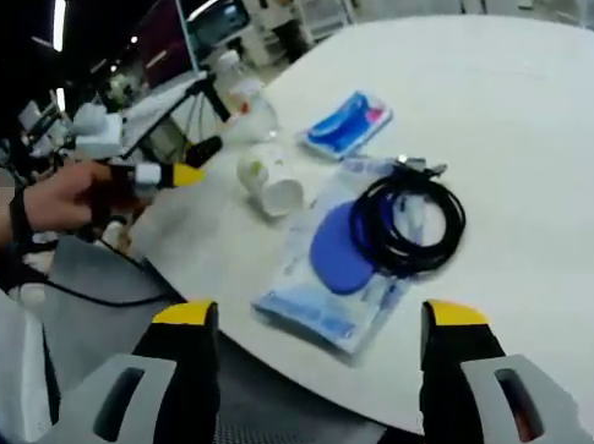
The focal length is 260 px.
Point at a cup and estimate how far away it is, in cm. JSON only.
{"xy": [265, 174], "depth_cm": 29.6}
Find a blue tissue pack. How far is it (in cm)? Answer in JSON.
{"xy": [354, 122], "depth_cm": 38.4}
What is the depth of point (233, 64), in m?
0.380
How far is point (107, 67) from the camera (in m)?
3.341
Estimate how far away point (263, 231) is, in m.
0.309
